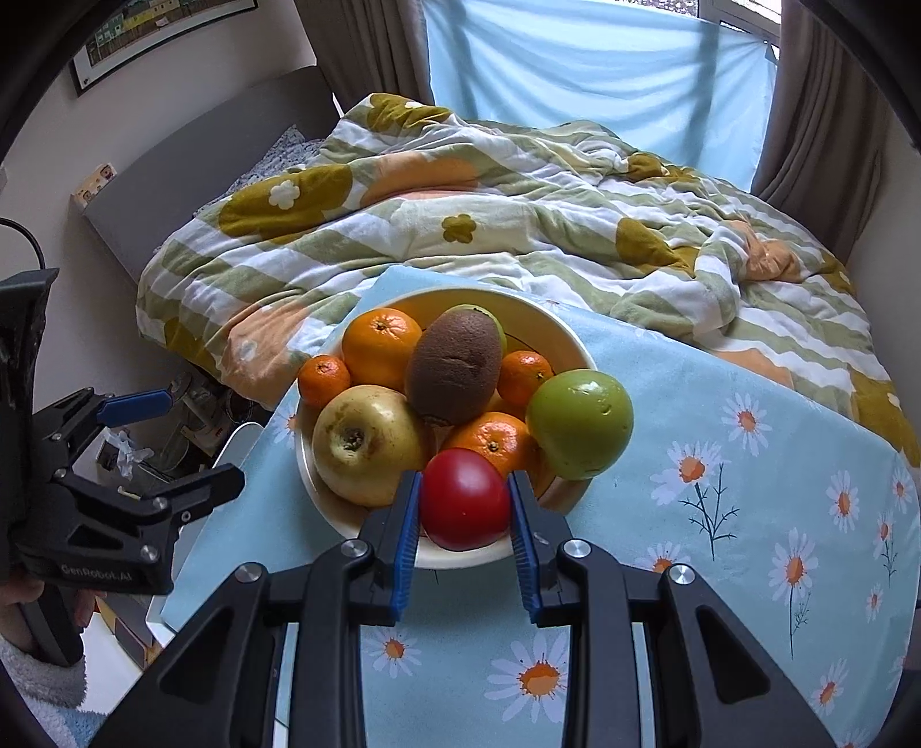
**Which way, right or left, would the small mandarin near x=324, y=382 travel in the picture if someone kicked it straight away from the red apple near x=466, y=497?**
left

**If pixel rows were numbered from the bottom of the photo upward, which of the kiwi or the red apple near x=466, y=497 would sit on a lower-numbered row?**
the red apple

